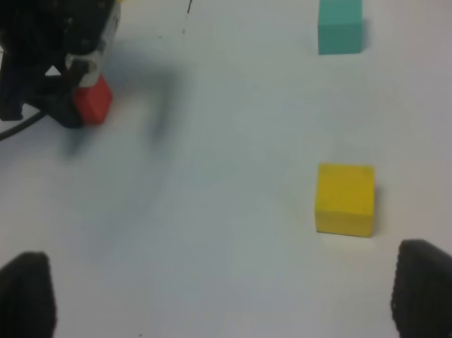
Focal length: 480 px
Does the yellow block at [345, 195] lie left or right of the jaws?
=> Right!
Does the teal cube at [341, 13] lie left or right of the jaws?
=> Right!
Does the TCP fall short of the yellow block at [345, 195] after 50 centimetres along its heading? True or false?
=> False.
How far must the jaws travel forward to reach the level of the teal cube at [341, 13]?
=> 36.6 centimetres in the pointing direction.
